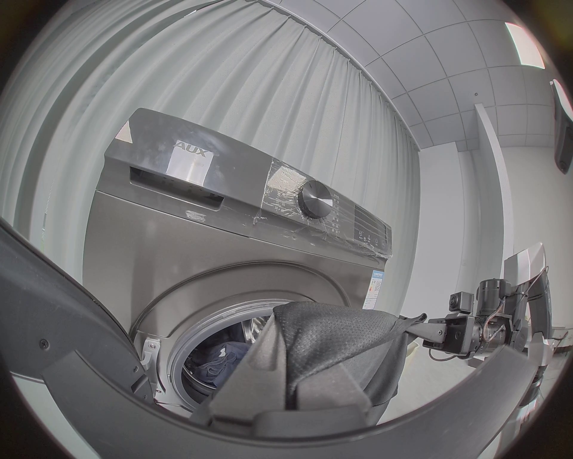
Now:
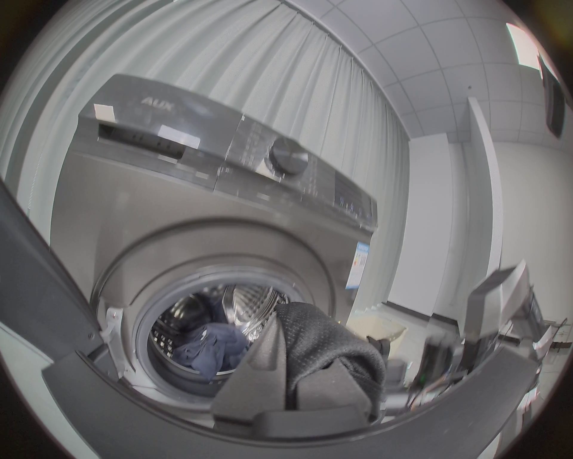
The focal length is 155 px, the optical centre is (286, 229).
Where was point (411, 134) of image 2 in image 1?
[420, 144]
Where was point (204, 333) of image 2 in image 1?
[223, 350]
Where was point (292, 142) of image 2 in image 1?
[318, 185]
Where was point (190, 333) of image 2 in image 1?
[209, 350]
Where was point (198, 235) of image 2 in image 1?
[233, 276]
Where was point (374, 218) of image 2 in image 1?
[389, 244]
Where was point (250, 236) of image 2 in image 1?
[279, 274]
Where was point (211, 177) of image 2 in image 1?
[246, 225]
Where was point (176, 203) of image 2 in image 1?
[214, 250]
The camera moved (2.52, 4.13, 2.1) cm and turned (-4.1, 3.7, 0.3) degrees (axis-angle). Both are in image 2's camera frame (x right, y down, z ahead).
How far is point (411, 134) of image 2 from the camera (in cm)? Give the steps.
In image 1: (420, 144)
Lens distortion: too large to triangulate
Estimated depth ≈ 204.7 cm
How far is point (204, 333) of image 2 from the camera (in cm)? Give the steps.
In image 1: (223, 350)
Lens distortion: too large to triangulate
Estimated depth ≈ 36.3 cm
